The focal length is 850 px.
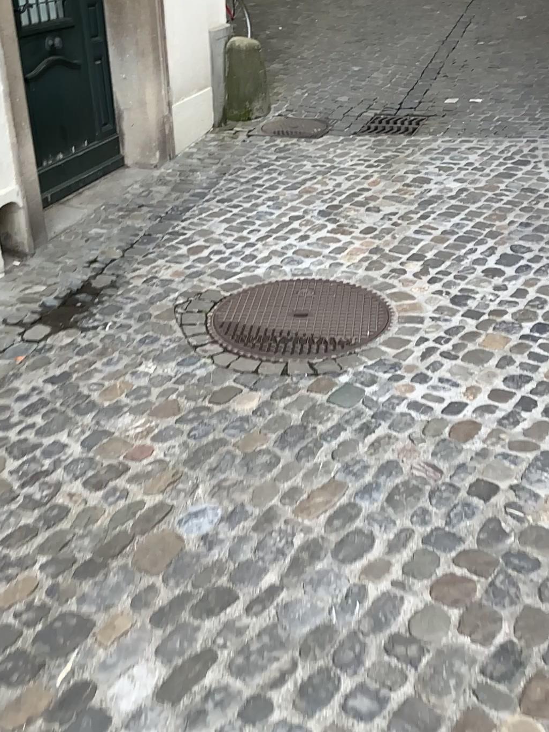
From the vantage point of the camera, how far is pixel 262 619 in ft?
6.33

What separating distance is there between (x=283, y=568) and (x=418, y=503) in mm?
427

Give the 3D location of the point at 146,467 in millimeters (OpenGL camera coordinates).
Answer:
(-370, -293, -2476)

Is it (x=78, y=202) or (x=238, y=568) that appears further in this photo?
(x=78, y=202)

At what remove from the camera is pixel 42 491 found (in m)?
2.39

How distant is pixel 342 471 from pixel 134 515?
588 mm

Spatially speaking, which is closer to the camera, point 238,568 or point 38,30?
point 238,568

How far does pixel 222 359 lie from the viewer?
304 cm

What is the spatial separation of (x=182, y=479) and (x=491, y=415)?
3.15 ft

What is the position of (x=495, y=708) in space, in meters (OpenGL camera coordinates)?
(0.43, -0.67, -1.70)

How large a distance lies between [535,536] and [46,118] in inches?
137

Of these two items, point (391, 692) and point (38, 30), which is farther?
point (38, 30)

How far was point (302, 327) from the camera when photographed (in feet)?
10.5

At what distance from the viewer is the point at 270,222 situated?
13.9 ft

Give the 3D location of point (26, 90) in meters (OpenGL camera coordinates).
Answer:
(-1.28, 1.42, -4.34)

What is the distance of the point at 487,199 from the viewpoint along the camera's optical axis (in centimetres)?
438

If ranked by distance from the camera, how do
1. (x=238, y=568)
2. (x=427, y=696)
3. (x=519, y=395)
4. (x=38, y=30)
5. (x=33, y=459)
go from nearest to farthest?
(x=427, y=696) → (x=238, y=568) → (x=33, y=459) → (x=519, y=395) → (x=38, y=30)

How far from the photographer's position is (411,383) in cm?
282

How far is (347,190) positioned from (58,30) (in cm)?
177

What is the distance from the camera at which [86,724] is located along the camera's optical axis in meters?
1.71

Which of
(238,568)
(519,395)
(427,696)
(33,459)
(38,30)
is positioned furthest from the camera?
(38,30)

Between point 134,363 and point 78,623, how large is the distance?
1243 mm

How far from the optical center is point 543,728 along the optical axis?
5.42ft
